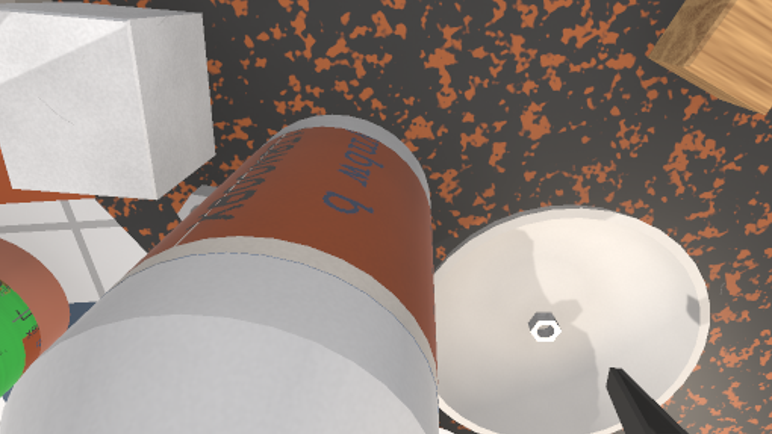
Is the bottle located at (258, 327) positioned to the left or right of the gripper in this frame? Answer in a sentence. I'd say left.
Is the block located at (742, 37) positioned to the left or right of the gripper in this frame? Answer in a sentence. I'd say right.
Is the block located at (94, 94) positioned to the left or right of the gripper in this frame? Answer in a sentence. I'd say left.
